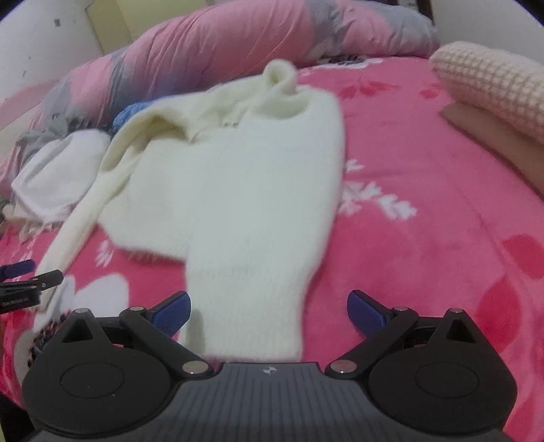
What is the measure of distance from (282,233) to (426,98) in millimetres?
408

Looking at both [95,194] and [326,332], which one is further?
[95,194]

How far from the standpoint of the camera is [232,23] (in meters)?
0.496

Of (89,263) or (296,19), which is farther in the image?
(296,19)

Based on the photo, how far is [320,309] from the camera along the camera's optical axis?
145mm

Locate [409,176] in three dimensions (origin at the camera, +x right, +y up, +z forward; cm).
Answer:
(13.2, 5.5, 21.2)

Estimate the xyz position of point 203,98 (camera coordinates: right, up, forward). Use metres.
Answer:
(-0.129, 0.263, 0.432)

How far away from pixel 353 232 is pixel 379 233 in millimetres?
20

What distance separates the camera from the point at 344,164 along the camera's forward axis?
0.247 metres

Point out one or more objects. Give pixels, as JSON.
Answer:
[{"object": "peach waffle blanket", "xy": [490, 88]}]

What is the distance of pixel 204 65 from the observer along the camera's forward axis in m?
0.574

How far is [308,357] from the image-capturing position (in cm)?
12.4

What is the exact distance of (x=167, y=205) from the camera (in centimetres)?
26.1

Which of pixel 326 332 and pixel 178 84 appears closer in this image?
pixel 326 332

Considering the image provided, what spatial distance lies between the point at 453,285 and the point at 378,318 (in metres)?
0.079

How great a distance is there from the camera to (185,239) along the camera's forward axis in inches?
8.47

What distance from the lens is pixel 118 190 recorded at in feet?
1.089

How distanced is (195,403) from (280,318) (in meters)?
0.090
